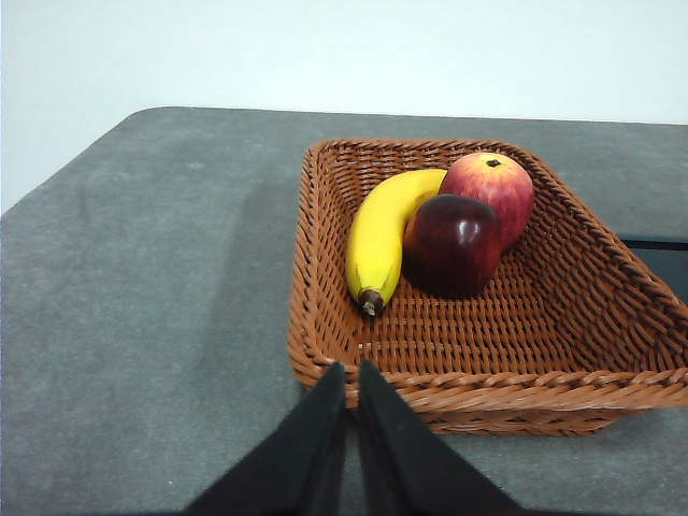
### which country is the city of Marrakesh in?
Marrakesh is in Morocco.

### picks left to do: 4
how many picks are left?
4 picks

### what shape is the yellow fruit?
long and curved

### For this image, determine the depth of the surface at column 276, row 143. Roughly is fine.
~61 centimeters.

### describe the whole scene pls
A brown woven basket sits on a speckled gray surface with a few pieces of fruit grouped toward its back. The background is a plain pale wall, and dark gripper fingers reach in from the bottom of the view.

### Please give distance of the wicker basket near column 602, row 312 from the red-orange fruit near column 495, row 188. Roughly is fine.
~11 centimeters.

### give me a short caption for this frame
A woven basket of fruit sits on a gray surface in front of a gripper.

